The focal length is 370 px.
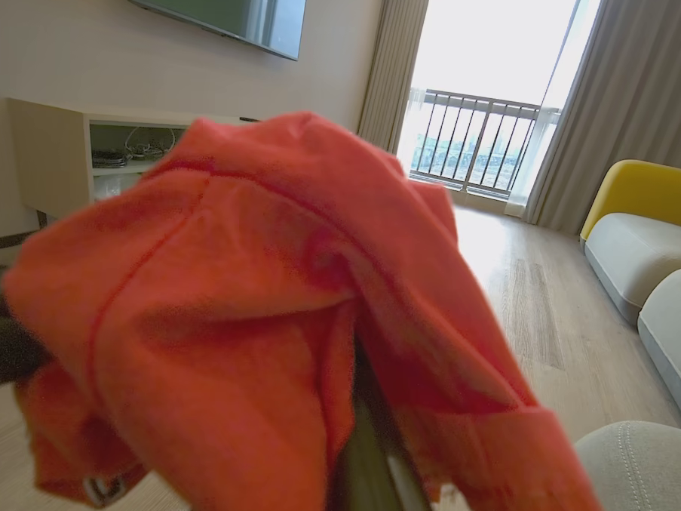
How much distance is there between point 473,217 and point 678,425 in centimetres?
221.1

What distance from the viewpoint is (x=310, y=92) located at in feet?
8.756

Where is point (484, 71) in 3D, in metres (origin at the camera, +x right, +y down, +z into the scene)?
(1.260, -1.613, 3.360)

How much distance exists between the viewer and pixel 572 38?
3054mm

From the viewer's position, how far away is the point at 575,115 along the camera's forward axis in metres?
3.130

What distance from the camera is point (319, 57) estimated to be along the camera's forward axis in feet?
8.594

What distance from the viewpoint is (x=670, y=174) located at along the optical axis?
2292 mm

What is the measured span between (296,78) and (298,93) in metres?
0.096

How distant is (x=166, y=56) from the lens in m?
1.539

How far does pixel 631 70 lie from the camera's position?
2.945 metres

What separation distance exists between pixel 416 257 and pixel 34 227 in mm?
1623

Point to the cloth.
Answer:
(252, 295)

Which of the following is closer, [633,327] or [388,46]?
[633,327]

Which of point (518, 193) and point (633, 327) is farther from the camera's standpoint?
point (518, 193)

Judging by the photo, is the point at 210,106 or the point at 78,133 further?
the point at 210,106

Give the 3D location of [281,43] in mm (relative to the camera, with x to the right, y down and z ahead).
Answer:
(-333, -1204, 2091)

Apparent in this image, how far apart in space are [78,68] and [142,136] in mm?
307

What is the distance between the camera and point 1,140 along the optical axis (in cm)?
109.9
